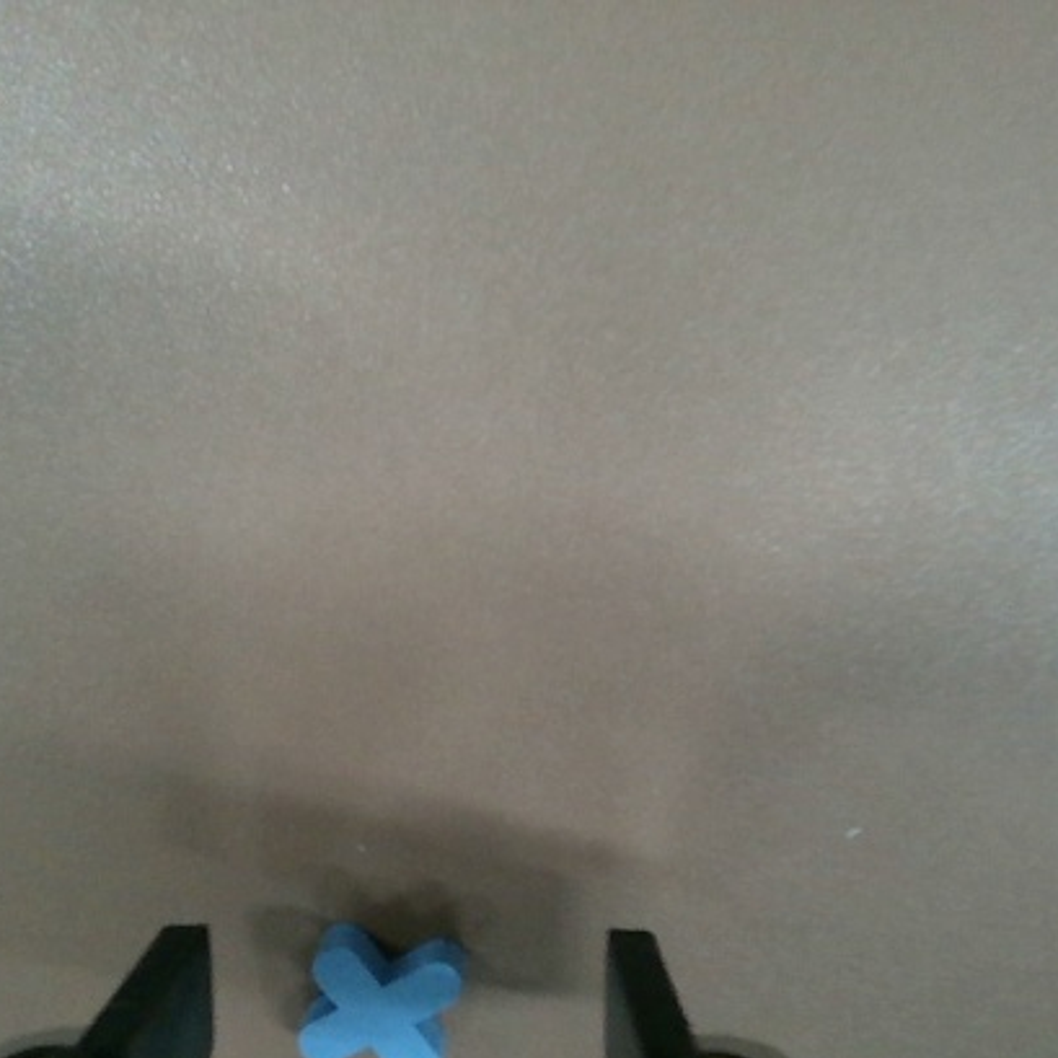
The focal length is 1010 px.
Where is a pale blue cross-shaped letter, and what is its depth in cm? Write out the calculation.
Pixel: (376, 1007)
Edges: (321, 993), (438, 1017)
Size in the image = √((438 - 321)² + (1017 - 993)²) = 119 px
Actual size ≈ 1.9 cm
Distance from the camera = focal length × actual size / size in the image = 1010 × 1.9 / 119 = 16.1 cm
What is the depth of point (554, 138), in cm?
14.2
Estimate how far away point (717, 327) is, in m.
0.147
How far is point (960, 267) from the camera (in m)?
0.144
